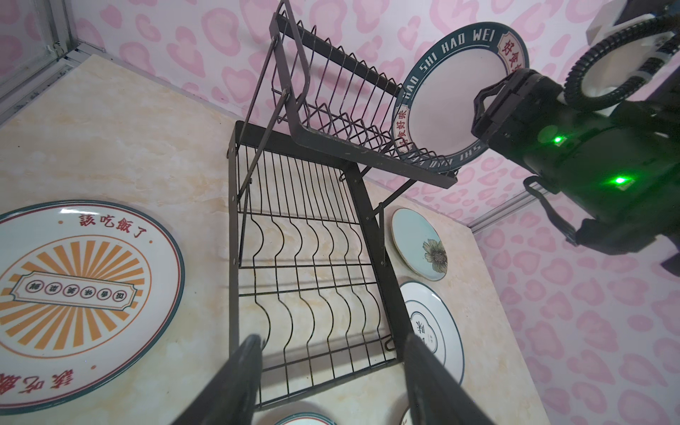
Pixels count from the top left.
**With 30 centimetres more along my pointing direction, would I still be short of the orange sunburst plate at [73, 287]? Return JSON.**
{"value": false}

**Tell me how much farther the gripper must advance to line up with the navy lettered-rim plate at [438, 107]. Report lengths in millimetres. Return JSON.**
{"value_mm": 295}

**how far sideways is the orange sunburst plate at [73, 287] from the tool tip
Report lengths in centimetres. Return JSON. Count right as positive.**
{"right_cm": -28.5}

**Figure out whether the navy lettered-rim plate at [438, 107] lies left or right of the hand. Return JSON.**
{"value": "right"}

